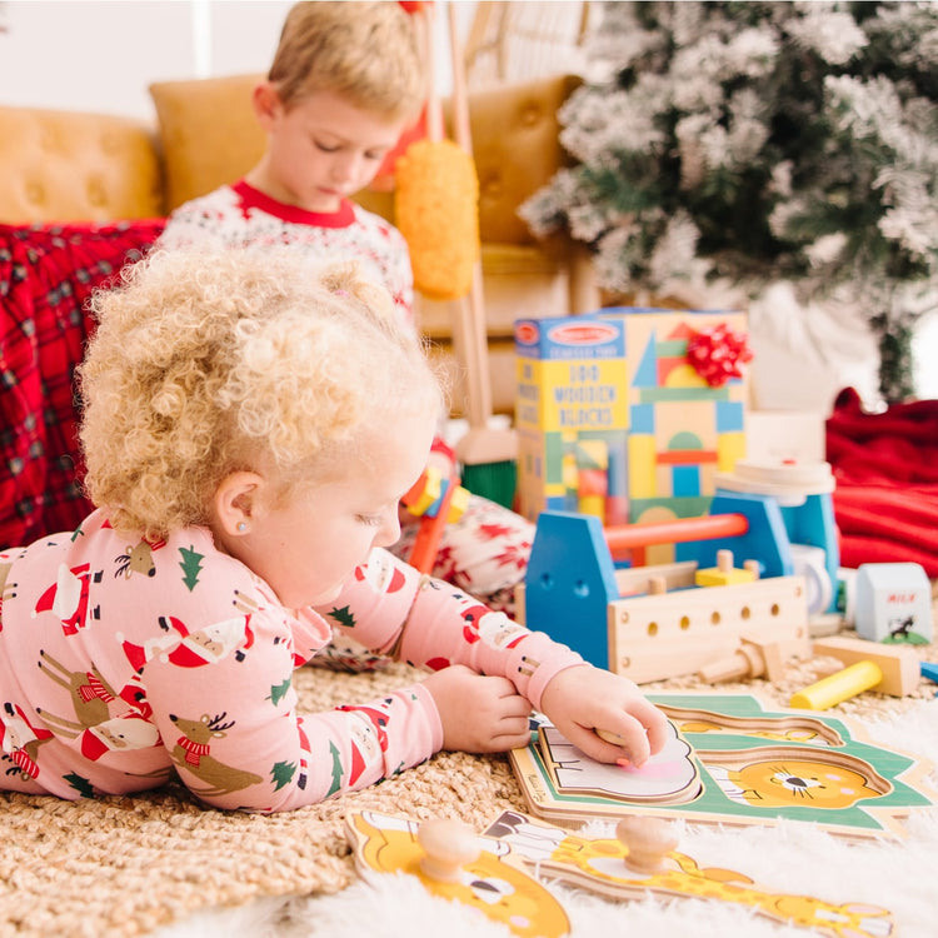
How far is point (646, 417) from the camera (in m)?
1.237
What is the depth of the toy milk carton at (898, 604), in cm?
102.8
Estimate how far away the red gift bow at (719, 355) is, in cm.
122.9
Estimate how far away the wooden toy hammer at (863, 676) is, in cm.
87.8
